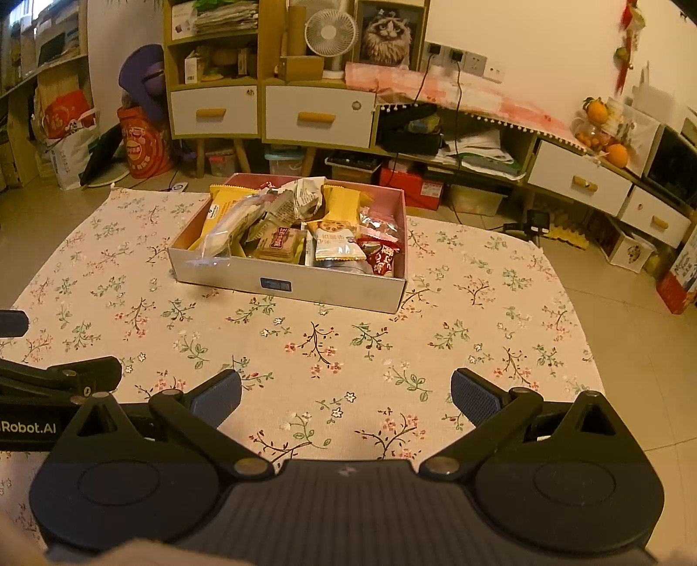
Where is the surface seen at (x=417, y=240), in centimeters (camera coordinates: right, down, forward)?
(9.8, -7.8, 43.5)

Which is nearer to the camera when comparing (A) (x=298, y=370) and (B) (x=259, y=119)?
(A) (x=298, y=370)

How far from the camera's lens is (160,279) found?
0.344 meters

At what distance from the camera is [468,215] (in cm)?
113.5

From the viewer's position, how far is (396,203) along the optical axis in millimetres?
452

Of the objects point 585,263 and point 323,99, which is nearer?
point 323,99

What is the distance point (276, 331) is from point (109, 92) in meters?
1.825

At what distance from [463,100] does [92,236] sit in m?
1.054

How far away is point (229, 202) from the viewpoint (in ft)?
1.188

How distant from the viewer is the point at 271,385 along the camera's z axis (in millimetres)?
262

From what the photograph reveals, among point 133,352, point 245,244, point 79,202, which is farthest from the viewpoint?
point 79,202

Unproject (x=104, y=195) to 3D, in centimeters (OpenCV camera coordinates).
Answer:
(-109.4, -45.7, 111.4)

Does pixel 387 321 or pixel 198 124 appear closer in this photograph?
pixel 387 321

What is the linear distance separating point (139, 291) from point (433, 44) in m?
1.247

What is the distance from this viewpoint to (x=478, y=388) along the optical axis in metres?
0.105

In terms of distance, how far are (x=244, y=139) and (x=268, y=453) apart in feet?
3.815

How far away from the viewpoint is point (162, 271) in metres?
0.353

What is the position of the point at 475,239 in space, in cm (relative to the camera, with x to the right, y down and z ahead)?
(19.3, -8.6, 45.5)

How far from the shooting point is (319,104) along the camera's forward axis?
3.027 feet

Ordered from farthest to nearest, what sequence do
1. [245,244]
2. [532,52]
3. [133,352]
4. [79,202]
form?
[79,202]
[532,52]
[245,244]
[133,352]

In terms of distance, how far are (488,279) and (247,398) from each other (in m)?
0.320

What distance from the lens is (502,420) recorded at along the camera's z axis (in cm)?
7.0

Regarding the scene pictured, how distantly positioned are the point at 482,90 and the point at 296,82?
2.062ft
